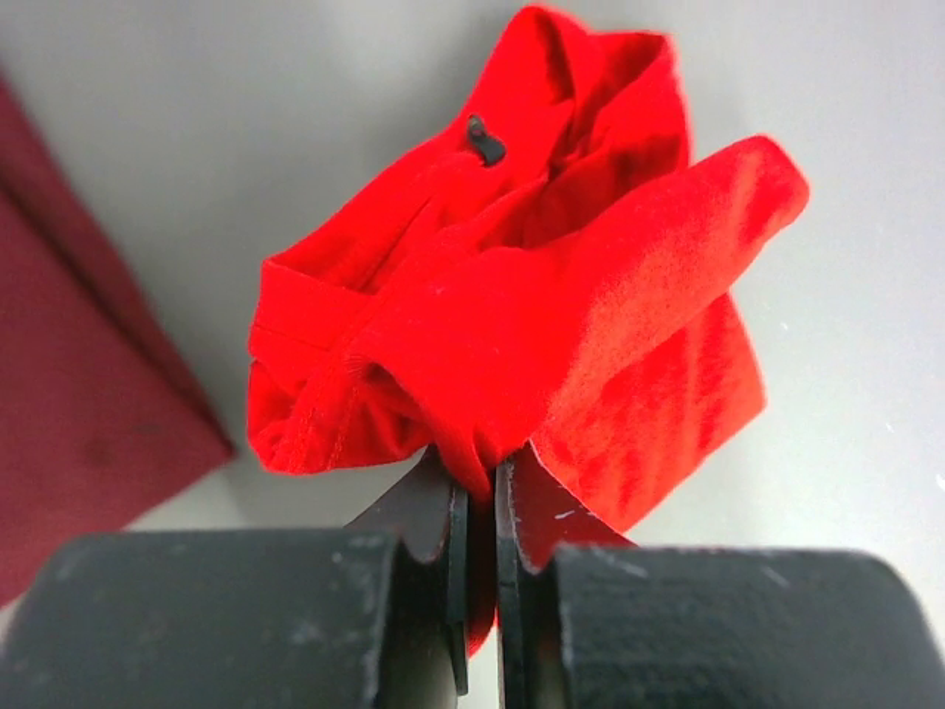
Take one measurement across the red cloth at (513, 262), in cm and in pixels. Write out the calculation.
Physical size ~ 16.4 cm
Opposite edges: (328, 222), (733, 310)
Size in pixels = sqrt((733 - 328)**2 + (310 - 222)**2) = 414 px
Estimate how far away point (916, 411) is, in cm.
34.0
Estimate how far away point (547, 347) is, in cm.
12.7
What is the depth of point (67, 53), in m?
0.221
